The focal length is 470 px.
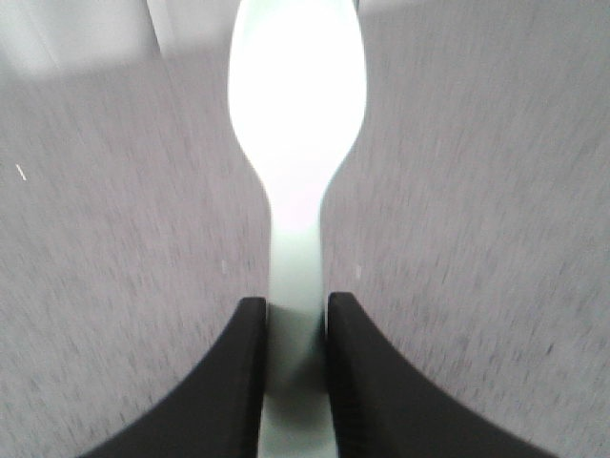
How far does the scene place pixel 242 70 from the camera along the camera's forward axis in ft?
0.470

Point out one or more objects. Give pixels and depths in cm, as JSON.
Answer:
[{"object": "spoon", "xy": [297, 114], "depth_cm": 13.6}]

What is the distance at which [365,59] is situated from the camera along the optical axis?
1.772 ft

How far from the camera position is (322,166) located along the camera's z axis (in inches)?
5.03

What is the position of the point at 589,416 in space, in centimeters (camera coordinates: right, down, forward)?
(21.4, 14.7, 34.5)

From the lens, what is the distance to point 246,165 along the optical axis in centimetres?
46.4

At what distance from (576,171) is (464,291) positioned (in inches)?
6.99

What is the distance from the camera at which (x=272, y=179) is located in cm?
12.9

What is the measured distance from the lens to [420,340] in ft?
1.235

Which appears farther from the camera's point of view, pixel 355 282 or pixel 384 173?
pixel 384 173

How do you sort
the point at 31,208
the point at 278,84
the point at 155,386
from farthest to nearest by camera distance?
the point at 31,208
the point at 155,386
the point at 278,84

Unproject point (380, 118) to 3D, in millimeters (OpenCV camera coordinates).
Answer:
(91, -98, 496)

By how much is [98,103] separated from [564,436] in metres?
0.513

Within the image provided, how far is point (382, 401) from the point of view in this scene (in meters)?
0.072

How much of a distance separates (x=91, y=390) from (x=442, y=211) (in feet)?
1.074

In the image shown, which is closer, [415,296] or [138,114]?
[415,296]

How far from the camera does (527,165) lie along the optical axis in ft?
1.516

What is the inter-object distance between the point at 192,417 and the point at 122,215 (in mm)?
395
